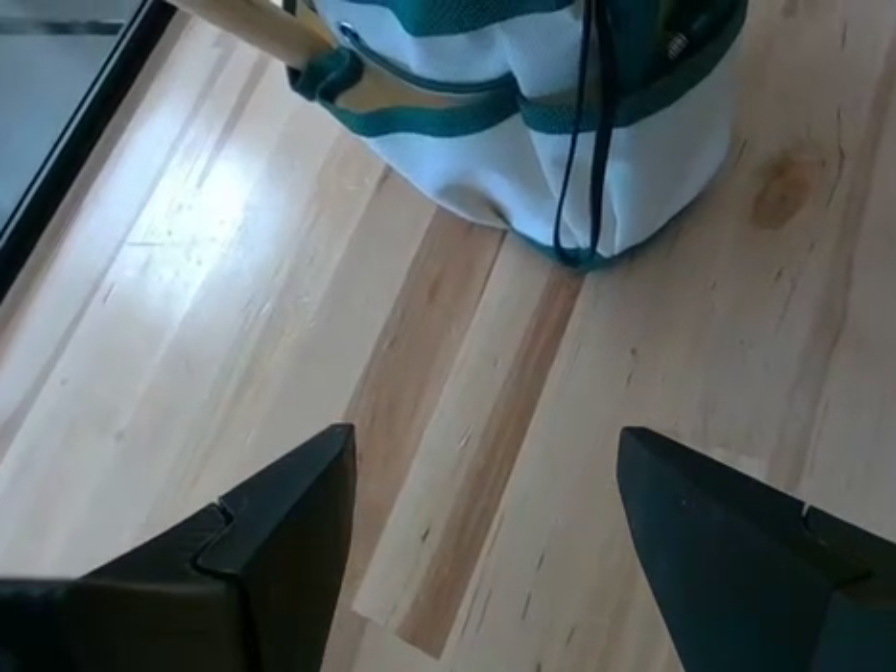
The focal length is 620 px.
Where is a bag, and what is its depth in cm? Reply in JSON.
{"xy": [543, 106], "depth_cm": 18.8}
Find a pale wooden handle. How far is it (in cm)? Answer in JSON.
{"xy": [254, 29], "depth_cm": 22.0}
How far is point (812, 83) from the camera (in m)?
0.273
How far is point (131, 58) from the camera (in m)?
0.496
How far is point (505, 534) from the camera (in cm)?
25.2
